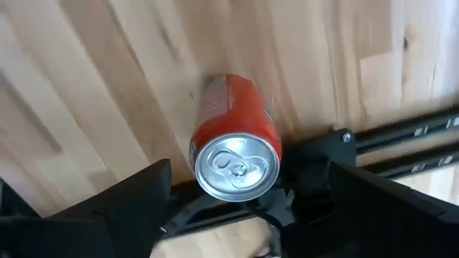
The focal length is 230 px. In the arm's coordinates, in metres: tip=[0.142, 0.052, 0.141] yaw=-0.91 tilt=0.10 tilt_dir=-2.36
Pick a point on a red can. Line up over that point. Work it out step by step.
Red can: pixel (235, 146)
Spot straight below the gripper: (251, 134)
Gap right in the picture ≈ -0.009 m
Gap up in the picture ≈ -0.007 m
Picture right, in the arm's axes = (cos(yaw), sin(yaw)) = (cos(-0.91), sin(-0.91)) = (0.614, -0.790)
Picture up, in the arm's axes = (-sin(yaw), cos(yaw)) = (0.790, 0.614)
Move = gap right * picture right + gap up * picture up = -0.009 * (0.614, -0.790) + (-0.007) * (0.790, 0.614) = (-0.011, 0.003) m
Target = tip + move = (0.142, 0.052) + (-0.011, 0.003) = (0.131, 0.055) m
Length of the move = sqrt((-0.011)^2 + 0.003^2) = 0.011 m
Lined up before moving (within 0.02 m)? 0.011 < 0.02, so yes
